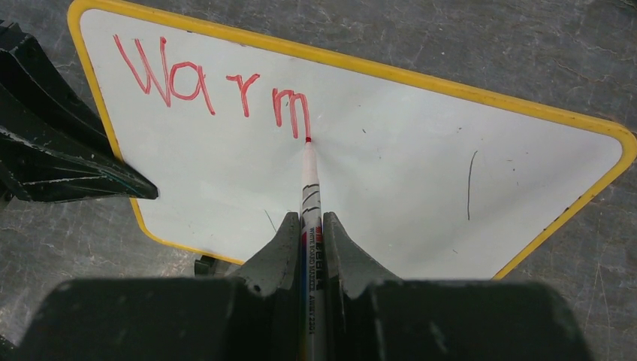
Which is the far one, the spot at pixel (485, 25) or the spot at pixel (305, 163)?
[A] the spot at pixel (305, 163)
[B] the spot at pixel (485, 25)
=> B
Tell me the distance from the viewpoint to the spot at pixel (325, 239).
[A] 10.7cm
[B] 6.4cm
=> A
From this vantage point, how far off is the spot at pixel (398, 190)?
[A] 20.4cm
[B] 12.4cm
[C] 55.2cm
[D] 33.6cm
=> A
